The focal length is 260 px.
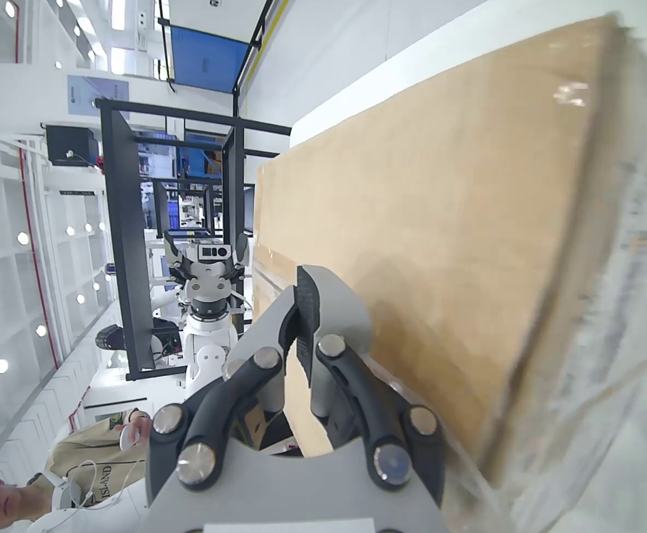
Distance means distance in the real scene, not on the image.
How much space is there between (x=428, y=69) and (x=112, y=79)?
471.4 cm

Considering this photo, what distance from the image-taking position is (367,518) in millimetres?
45

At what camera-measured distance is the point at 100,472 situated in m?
0.727

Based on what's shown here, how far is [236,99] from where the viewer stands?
3.817m

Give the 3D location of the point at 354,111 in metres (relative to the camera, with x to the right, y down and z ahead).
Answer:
(0.047, -0.243, 0.417)

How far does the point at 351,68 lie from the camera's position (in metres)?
1.507

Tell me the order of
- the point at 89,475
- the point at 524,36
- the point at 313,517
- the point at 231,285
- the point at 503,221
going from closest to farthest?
the point at 313,517, the point at 503,221, the point at 524,36, the point at 231,285, the point at 89,475

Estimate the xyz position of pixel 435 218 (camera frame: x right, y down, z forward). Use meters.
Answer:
(0.036, -0.015, 0.087)

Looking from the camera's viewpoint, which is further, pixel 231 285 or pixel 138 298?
pixel 138 298

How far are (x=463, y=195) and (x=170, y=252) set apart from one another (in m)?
0.407

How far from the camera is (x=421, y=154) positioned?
9.1 centimetres

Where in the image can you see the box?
(428, 230)

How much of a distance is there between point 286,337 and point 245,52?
13.500 ft

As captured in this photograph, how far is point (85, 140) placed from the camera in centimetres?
323.4

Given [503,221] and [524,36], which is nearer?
[503,221]

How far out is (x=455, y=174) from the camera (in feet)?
0.265

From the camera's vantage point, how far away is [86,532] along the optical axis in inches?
15.51

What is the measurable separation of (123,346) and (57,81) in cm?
387.9
